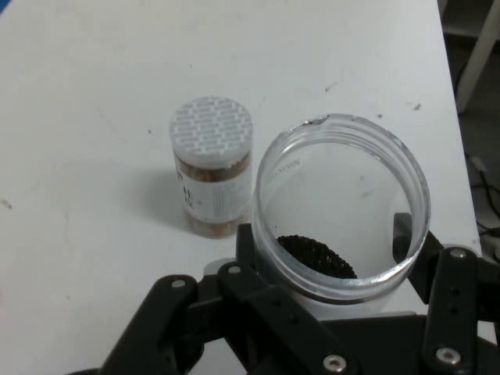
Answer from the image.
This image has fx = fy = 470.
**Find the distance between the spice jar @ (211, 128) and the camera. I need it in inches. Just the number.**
14.0

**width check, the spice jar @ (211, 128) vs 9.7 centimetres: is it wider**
no

